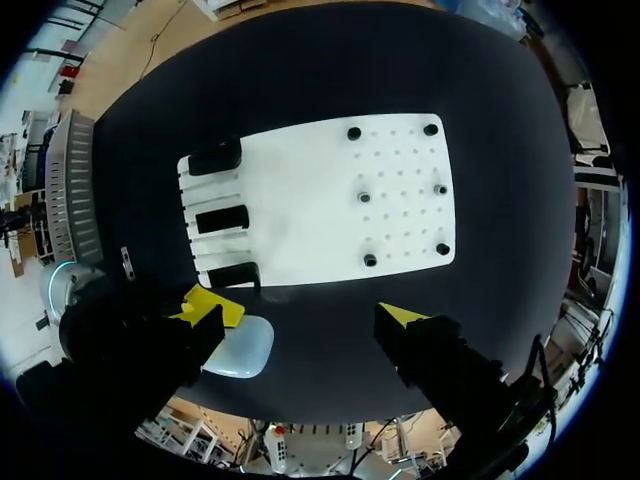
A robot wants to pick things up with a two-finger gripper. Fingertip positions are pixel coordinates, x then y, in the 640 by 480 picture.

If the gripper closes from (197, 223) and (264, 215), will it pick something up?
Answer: Yes

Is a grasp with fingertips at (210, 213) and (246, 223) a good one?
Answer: No

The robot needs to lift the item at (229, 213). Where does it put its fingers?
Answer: [[225, 197], [230, 238]]

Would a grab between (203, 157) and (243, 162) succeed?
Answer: No

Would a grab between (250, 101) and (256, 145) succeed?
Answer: No

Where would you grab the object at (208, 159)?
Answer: [[221, 137], [224, 183]]

